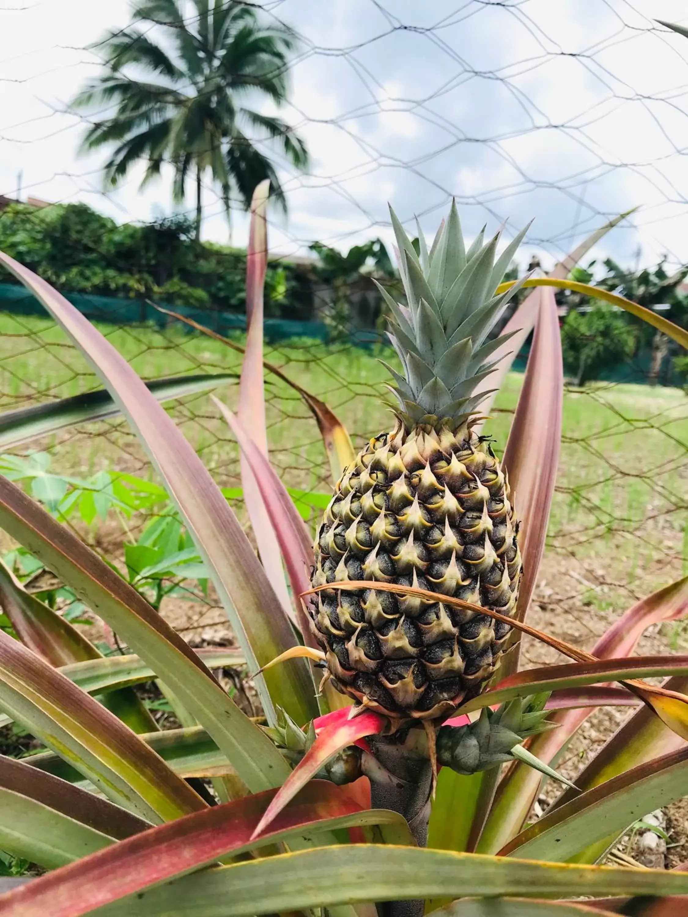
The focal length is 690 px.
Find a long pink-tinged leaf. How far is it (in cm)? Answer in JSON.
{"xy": [256, 395], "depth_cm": 49.8}
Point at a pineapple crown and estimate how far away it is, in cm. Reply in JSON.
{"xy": [447, 322], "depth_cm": 34.4}
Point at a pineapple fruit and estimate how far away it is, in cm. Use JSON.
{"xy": [423, 500], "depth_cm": 32.9}
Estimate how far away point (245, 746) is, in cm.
32.6
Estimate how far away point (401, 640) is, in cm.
32.3
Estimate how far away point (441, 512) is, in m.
0.33
